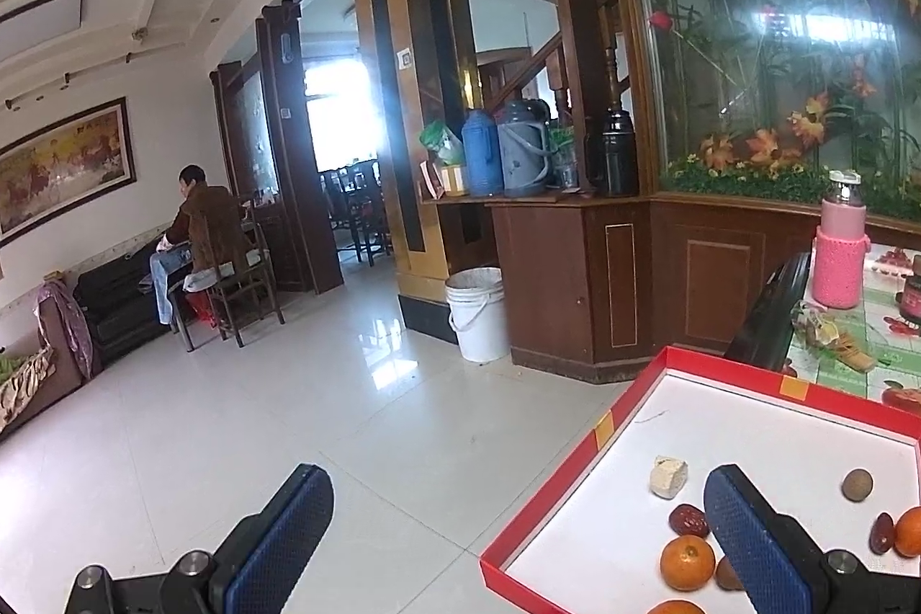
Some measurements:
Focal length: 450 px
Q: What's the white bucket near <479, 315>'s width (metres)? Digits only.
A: 0.26
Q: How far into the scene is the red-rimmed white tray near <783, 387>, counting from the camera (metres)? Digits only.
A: 0.33
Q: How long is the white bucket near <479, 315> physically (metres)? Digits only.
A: 0.45
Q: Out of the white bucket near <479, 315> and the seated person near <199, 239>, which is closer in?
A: white bucket
